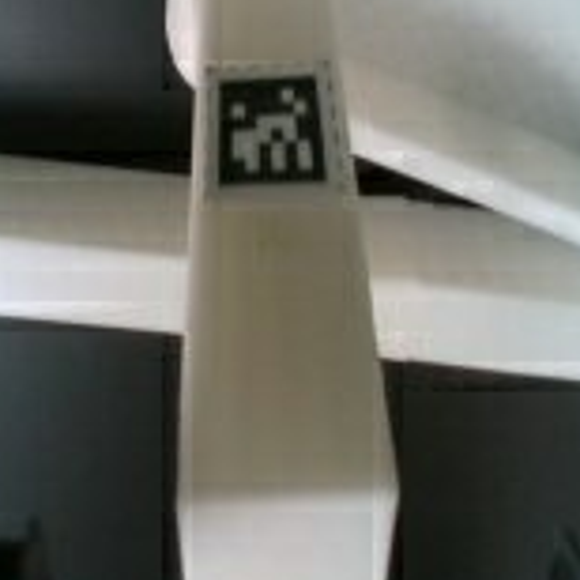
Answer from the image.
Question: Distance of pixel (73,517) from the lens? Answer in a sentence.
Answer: The scene depth at pixel (73,517) is 302 mm.

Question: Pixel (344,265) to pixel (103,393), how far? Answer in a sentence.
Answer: A straight line from pixel (344,265) to pixel (103,393) would be 197 mm long.

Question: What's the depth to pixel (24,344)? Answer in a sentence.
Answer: The distance from the camera to pixel (24,344) is 260 mm.

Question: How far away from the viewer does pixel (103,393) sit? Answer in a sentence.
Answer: Along the camera's viewing axis, pixel (103,393) is 271 mm out.

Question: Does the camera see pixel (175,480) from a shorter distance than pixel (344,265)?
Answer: Nope.

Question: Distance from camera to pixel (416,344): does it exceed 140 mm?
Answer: Yep.

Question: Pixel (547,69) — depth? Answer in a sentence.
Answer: In this image, the depth of pixel (547,69) is roughly 211 mm.

